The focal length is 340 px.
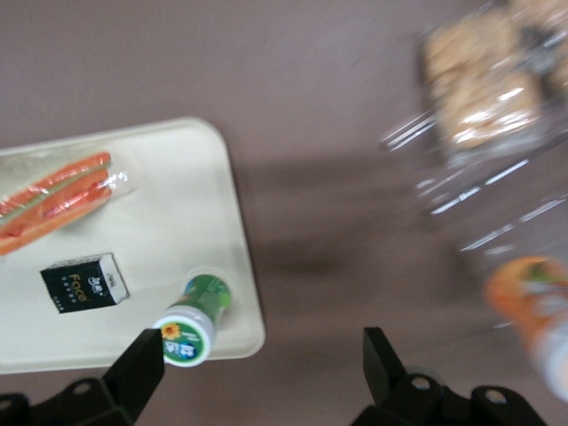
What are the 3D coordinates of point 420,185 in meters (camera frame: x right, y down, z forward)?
(0.127, -0.027, 0.326)

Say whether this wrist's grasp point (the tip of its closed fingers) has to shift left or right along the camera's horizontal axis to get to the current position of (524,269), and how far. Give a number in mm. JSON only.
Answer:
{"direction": "right", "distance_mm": 171}

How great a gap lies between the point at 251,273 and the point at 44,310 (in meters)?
0.266

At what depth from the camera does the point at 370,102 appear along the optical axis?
308 mm

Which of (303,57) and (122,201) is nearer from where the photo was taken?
(303,57)

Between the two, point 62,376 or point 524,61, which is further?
point 62,376

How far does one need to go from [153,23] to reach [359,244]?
0.285 m

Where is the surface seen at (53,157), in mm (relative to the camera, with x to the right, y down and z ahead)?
(-238, -57, 344)

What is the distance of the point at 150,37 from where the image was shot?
0.310m

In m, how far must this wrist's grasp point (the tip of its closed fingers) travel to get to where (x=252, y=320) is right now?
0.243

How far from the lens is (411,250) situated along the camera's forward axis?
1.138 ft

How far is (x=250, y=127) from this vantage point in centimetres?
32.6

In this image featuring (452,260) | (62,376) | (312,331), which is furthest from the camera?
(62,376)

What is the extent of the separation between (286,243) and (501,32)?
0.255 m

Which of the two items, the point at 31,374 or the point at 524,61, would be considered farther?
the point at 31,374

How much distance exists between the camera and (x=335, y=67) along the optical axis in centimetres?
30.2

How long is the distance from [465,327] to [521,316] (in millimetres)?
173

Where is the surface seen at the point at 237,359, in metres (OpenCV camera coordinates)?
(-0.061, 0.176, 0.409)

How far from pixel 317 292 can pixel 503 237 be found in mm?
195

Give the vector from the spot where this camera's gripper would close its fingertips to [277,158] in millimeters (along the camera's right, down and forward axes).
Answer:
(-1, -107, 177)

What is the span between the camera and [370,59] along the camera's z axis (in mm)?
298

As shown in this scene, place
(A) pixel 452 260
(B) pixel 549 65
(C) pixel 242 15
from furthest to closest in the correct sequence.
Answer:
(A) pixel 452 260 > (C) pixel 242 15 > (B) pixel 549 65

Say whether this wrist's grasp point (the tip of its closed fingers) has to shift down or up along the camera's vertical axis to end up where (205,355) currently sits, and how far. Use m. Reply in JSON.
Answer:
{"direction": "down", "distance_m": 0.072}

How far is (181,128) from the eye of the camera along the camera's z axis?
0.330 m

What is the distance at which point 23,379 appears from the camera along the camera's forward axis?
0.450 m

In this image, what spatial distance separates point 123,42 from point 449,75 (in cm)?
28.6

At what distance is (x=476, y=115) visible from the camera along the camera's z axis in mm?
252
